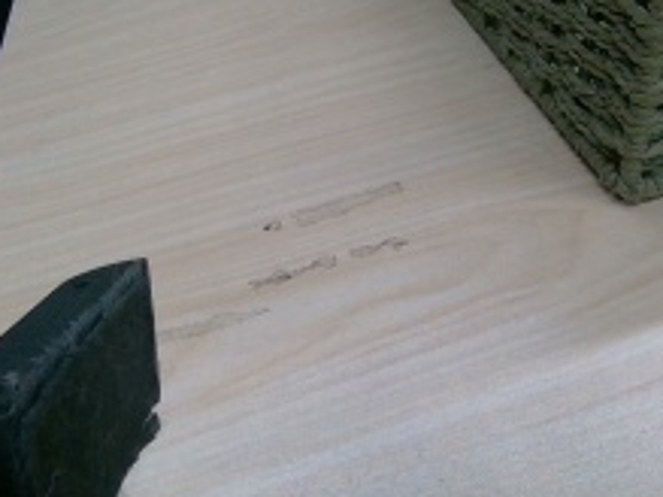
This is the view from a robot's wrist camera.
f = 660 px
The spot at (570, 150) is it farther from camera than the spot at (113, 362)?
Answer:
yes
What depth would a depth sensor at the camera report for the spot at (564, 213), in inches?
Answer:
8.4
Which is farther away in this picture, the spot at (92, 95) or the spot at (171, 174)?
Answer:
spot at (92, 95)
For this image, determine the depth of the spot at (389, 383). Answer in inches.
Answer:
7.2
